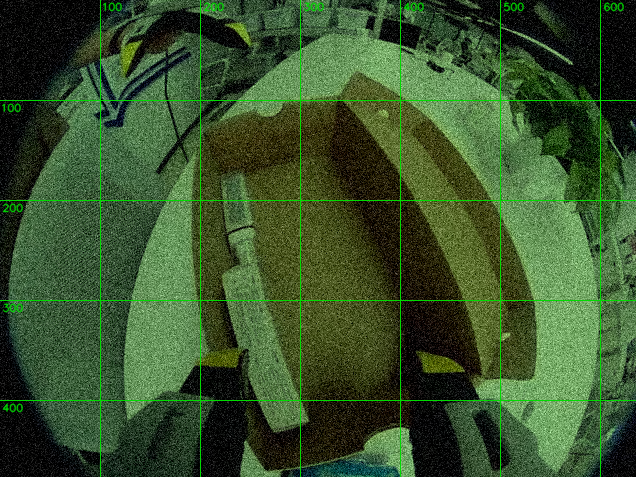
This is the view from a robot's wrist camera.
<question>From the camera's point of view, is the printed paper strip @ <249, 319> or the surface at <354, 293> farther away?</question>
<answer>the surface at <354, 293></answer>
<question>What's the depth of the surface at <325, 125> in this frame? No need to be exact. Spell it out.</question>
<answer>eight inches</answer>
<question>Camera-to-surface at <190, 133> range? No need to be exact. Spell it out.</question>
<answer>fifty-four inches</answer>
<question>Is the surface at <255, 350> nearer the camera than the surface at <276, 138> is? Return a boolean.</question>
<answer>true</answer>
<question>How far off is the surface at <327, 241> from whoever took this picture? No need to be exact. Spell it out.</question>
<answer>eight inches</answer>
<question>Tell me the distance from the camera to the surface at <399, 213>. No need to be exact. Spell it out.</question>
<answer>six inches</answer>
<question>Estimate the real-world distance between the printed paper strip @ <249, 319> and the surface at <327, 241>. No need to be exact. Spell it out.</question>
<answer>five inches</answer>
